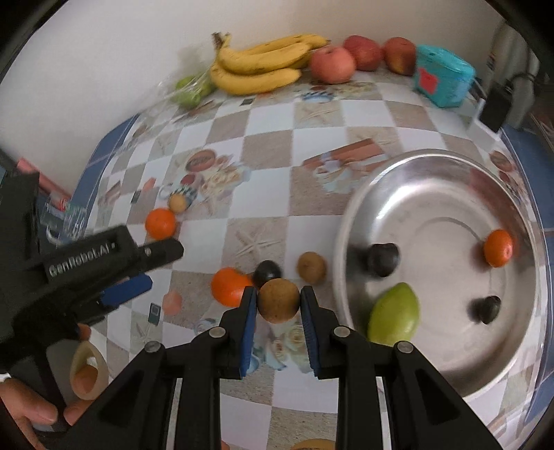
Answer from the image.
[INFO] the dark plum at (267,272) depth (from camera) (inches): 6.8
[INFO] sensor-to-green mango at (395,317) distance (inches): 4.8
[INFO] the spot at (246,106)/the spot at (205,95) closer to camera: spot at (246,106)
[INFO] Distance (the spot at (307,146), the green mango at (395,317)) (inches): 7.9
[INFO] viewer distance to the steel bowl at (350,211) (inches): 6.3
[INFO] camera range to the spot at (231,405) (inches): 6.1
[INFO] range the dark plum at (267,272) to the spot at (147,221) (inches): 6.2
[INFO] farther from lens, the spot at (219,107) or the spot at (307,146): spot at (219,107)
